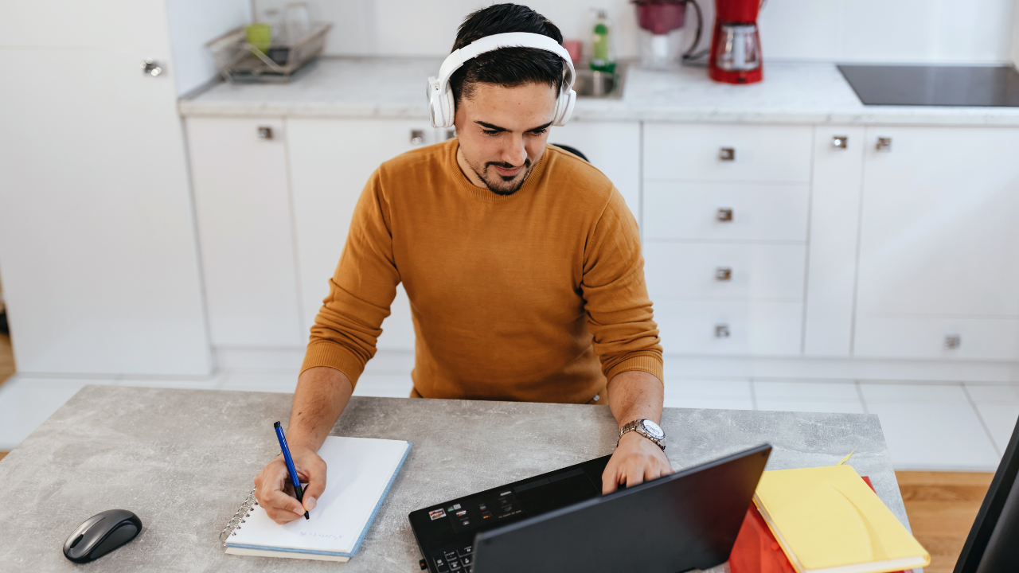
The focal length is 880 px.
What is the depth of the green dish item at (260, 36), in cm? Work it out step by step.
Edge pixels: (263, 22), (264, 53)
Real size ~ 9.8 cm
Size in the image = sqrt((264 - 263)**2 + (53 - 22)**2) = 31 px
Distance from the camera = focal length * real size / size in the image = 880 * 9.8 / 31 = 278.2 cm
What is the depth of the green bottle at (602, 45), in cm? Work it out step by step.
Edge pixels: (603, 11), (598, 71)
Real size ~ 20.0 cm
Size in the image = sqrt((603 - 598)**2 + (71 - 11)**2) = 60 px
Distance from the camera = focal length * real size / size in the image = 880 * 20.0 / 60 = 293.3 cm
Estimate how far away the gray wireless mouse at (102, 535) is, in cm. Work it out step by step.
Edge pixels: (64, 555), (137, 516)
Real size ~ 9.9 cm
Size in the image = sqrt((137 - 64)**2 + (555 - 516)**2) = 83 px
Distance from the camera = focal length * real size / size in the image = 880 * 9.9 / 83 = 105.0 cm
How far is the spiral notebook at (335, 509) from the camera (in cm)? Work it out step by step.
Edge pixels: (226, 552), (410, 444)
Real size ~ 26.8 cm
Size in the image = sqrt((410 - 226)**2 + (552 - 444)**2) = 213 px
Distance from the camera = focal length * real size / size in the image = 880 * 26.8 / 213 = 110.7 cm
